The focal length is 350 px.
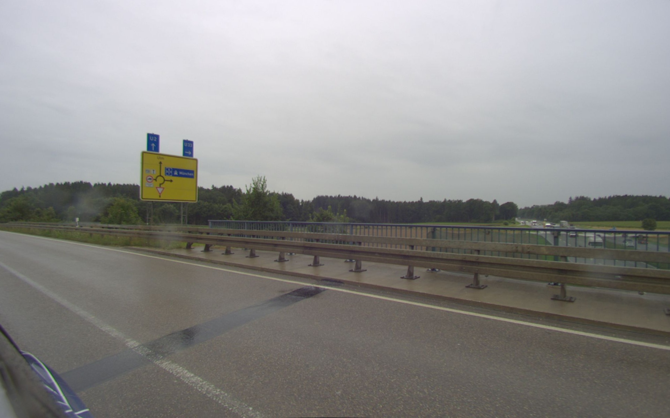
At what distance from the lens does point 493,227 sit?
6.94 m

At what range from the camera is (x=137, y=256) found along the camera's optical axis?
12935 millimetres

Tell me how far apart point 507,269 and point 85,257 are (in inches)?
551

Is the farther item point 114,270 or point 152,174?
point 152,174

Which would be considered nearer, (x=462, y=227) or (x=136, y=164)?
(x=462, y=227)

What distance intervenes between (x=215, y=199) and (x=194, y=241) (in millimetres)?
7424

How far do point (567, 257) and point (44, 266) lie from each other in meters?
13.5

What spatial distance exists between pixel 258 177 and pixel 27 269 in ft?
50.8

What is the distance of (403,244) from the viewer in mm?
7245

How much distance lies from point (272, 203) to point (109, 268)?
1617 centimetres

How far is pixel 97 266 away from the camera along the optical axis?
1030 cm

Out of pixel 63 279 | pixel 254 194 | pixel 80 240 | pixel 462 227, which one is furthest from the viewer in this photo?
pixel 254 194

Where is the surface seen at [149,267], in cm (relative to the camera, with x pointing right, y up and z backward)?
(-508, -164, -982)

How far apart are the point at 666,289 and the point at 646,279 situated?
9.3 inches

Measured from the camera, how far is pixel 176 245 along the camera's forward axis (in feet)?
49.1

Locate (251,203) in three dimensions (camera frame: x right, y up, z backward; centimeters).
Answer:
(-538, 29, -2400)

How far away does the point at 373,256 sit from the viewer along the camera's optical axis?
7.39 metres

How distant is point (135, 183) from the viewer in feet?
56.7

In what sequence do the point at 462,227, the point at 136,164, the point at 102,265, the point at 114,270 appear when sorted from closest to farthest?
the point at 462,227, the point at 114,270, the point at 102,265, the point at 136,164

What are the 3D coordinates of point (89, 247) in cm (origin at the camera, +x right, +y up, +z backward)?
(-1174, -187, -1701)

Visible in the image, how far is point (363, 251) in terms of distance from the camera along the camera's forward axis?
7582mm

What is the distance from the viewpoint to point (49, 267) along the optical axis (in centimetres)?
1060

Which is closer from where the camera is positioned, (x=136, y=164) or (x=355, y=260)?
(x=355, y=260)
